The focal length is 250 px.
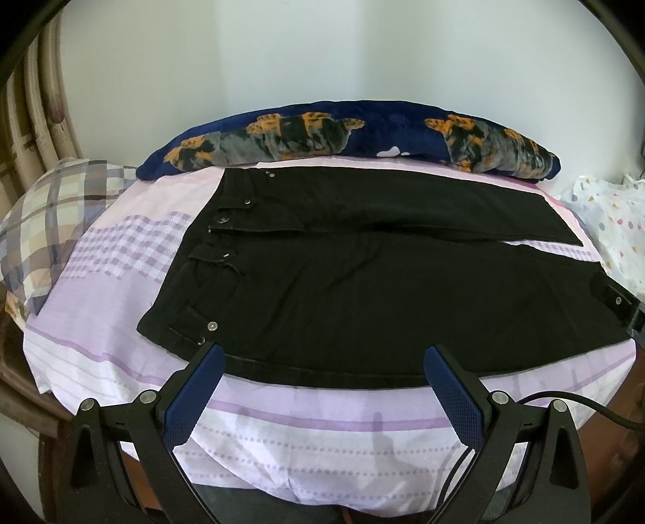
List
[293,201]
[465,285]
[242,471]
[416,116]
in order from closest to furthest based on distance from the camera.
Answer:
[242,471], [465,285], [293,201], [416,116]

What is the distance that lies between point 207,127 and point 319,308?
0.49 metres

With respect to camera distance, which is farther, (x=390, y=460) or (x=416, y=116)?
(x=416, y=116)

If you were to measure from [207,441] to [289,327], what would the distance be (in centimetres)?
12.9

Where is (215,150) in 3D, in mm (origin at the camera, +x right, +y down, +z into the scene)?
(-232, -262, 450)

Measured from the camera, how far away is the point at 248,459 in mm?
145

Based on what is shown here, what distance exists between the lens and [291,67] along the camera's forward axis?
443 mm

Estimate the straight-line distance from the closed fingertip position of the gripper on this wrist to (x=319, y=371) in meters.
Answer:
0.08

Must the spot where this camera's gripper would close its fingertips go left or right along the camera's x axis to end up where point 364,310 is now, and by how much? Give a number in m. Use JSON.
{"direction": "right", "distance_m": 0.040}

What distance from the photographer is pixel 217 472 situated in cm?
13.4

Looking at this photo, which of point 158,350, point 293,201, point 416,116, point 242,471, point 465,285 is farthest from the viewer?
point 416,116

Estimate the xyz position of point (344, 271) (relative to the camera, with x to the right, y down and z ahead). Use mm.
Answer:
(22, 0, 267)

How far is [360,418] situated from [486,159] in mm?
588

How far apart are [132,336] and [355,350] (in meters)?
0.24

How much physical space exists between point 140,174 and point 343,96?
1.786 ft

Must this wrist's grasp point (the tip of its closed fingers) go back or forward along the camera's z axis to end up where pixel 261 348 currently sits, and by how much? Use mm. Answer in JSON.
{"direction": "forward", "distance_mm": 78}

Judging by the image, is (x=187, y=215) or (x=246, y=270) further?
(x=187, y=215)

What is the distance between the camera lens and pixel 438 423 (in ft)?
0.54

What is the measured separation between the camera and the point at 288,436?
0.534 feet

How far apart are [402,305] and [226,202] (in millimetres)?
291

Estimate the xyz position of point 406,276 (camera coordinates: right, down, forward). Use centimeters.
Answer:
(9.2, 0.5, 26.5)

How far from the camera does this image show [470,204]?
1.214ft

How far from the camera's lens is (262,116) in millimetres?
437

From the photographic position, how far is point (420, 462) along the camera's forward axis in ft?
0.47

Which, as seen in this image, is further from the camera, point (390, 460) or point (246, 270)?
point (246, 270)

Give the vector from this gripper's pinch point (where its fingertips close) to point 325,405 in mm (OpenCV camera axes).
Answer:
(2, 74, 52)

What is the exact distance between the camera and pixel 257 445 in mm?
154
